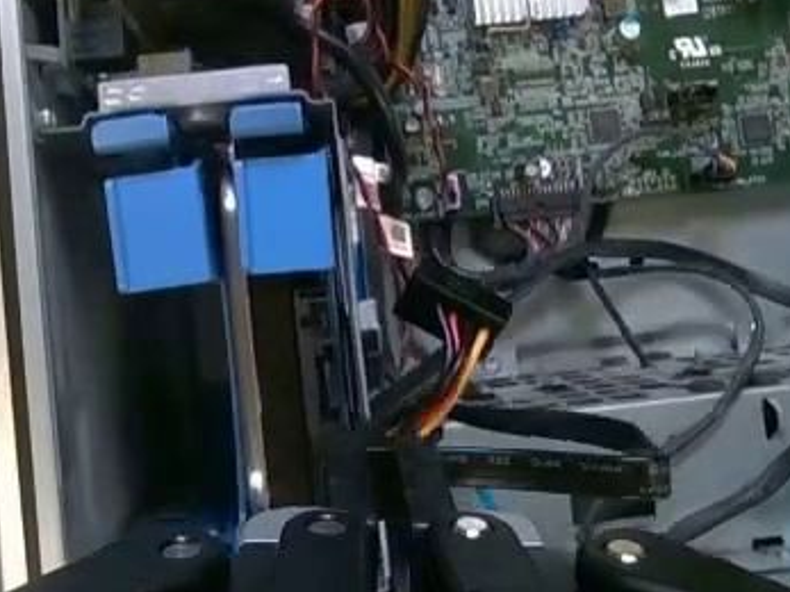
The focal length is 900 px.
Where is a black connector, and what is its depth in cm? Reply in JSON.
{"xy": [435, 290], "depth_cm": 19.7}
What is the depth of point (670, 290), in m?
0.35
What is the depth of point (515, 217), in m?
0.34
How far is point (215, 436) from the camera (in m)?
0.34
